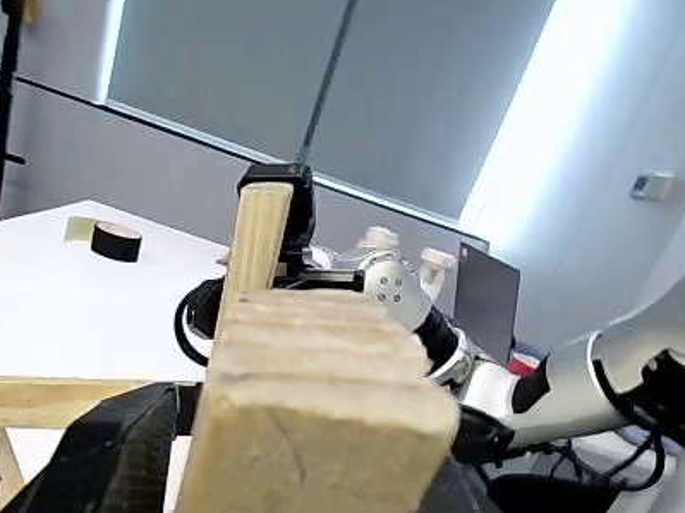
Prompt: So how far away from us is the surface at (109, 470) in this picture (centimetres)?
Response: Its depth is about 6 centimetres.

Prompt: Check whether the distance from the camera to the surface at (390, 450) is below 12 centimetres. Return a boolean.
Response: True

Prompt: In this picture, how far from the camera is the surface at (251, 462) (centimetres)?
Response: It's roughly 5 centimetres from the lens.

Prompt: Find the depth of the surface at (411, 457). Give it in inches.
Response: 2 inches or so.

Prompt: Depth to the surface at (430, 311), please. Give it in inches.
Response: Close to 17 inches.

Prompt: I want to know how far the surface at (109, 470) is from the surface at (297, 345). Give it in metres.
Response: The distance is about 0.03 metres.

